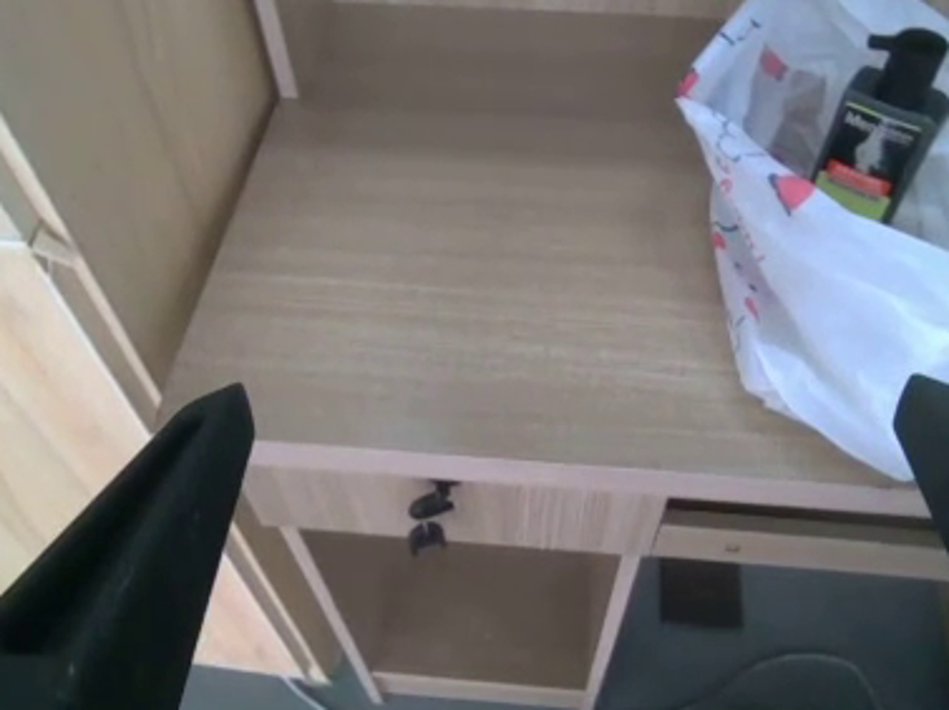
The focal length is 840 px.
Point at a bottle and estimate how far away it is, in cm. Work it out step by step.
Pixel: (892, 112)
Opposite edges: (844, 98), (933, 140)
Size in pixels = √((933 − 844)² + (140 − 98)²) = 98 px
Real size ≈ 5.8 cm
Distance from the camera = focal length × real size ÷ size in pixels = 840 × 5.8 ÷ 98 = 49.7 cm
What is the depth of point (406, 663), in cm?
100.0
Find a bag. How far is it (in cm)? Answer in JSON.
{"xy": [872, 303], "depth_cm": 41.6}
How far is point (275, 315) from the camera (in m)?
0.54
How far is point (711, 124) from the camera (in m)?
0.50
